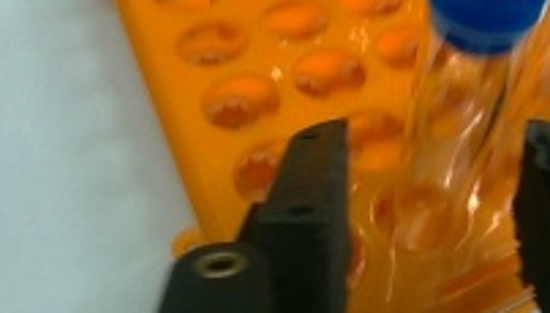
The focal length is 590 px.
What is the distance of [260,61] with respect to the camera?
15.0 cm

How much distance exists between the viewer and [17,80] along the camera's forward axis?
0.23 metres

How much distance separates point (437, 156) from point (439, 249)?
29 mm

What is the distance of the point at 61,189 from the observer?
194 millimetres

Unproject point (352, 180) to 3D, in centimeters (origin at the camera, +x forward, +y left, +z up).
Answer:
(12.7, -1.7, -0.5)

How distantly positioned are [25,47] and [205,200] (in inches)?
5.54

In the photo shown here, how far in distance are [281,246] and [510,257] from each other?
63mm

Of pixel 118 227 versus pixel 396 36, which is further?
pixel 118 227

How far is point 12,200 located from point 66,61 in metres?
0.06

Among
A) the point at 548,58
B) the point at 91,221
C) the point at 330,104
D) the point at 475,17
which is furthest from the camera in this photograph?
the point at 91,221

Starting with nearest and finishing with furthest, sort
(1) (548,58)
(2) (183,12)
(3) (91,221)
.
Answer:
(1) (548,58), (2) (183,12), (3) (91,221)

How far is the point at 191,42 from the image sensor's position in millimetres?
158

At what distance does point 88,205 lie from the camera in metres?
0.19

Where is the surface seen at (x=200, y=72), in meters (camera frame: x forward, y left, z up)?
(0.149, 0.017, 0.021)

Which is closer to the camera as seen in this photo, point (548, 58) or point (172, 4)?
point (548, 58)

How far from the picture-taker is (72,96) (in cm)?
21.8

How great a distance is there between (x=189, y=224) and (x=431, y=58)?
0.12 meters

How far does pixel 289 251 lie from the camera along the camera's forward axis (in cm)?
7.4

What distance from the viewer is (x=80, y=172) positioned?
0.647ft

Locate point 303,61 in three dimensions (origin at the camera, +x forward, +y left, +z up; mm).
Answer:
(150, -8, 24)

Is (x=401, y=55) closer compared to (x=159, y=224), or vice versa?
(x=401, y=55)

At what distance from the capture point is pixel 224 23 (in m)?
0.16
